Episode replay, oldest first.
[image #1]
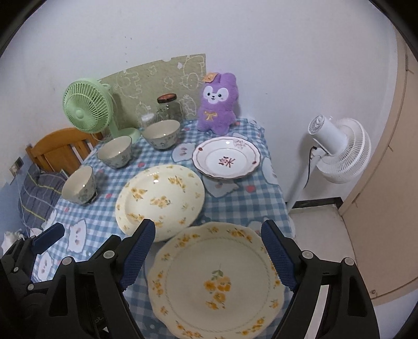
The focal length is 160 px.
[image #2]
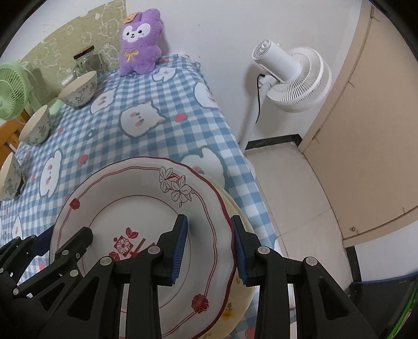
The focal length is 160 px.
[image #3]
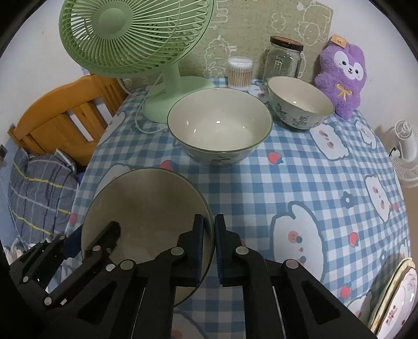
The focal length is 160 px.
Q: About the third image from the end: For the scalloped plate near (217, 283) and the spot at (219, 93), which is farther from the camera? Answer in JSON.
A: {"value": "spot at (219, 93)"}
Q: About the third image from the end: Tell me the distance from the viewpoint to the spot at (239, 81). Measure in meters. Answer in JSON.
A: {"value_m": 0.509}
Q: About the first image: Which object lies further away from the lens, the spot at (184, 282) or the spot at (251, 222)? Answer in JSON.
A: {"value": "spot at (251, 222)"}
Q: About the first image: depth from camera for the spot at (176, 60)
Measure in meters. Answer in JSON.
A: {"value_m": 0.456}
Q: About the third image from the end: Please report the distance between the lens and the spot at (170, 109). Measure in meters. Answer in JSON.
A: {"value_m": 0.513}
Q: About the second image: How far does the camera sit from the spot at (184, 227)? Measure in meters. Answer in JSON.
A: {"value_m": 0.107}
